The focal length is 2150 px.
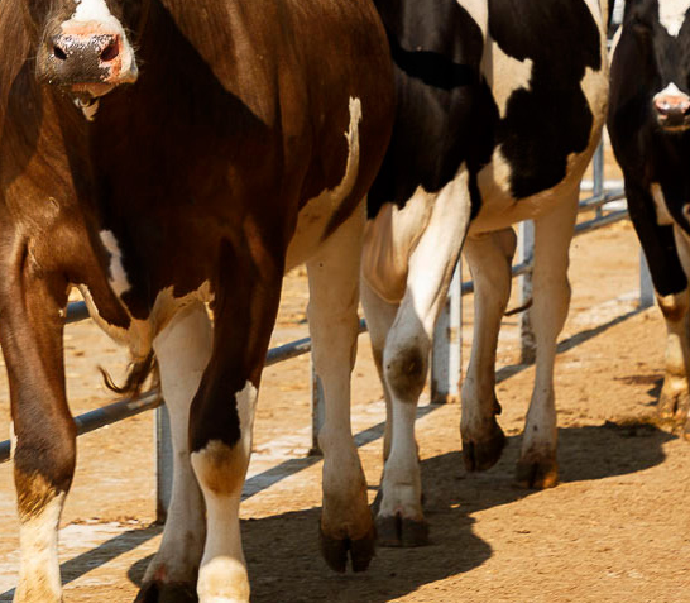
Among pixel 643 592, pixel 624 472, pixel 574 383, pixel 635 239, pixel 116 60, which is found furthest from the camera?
pixel 635 239

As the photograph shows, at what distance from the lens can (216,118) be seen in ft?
17.6

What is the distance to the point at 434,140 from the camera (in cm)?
693

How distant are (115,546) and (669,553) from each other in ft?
5.91

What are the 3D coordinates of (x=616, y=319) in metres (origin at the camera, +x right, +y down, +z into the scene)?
(1.64, 0.11, 12.97)

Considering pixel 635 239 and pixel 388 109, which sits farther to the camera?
pixel 635 239

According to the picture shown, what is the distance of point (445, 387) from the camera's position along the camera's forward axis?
10.1m

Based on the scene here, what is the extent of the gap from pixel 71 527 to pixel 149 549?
503mm

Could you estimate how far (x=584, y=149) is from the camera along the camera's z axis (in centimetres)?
788

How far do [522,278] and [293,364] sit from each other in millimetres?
1841

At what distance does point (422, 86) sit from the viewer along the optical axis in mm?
6963

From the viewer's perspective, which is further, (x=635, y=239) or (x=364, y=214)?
(x=635, y=239)

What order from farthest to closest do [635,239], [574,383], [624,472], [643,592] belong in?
[635,239], [574,383], [624,472], [643,592]

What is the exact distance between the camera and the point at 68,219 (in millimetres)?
5288

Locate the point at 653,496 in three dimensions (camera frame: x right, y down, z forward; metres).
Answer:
(1.11, 0.70, 7.71)

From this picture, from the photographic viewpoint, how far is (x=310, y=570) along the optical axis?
21.8ft

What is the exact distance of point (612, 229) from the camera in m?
19.2

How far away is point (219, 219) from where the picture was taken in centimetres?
541

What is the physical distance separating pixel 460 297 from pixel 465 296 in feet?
8.39

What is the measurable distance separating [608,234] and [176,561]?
12.9 metres

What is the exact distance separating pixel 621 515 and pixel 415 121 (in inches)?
61.8

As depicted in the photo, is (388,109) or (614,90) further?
(614,90)

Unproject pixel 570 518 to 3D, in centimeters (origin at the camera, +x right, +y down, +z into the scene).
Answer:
(77, 74, 736)
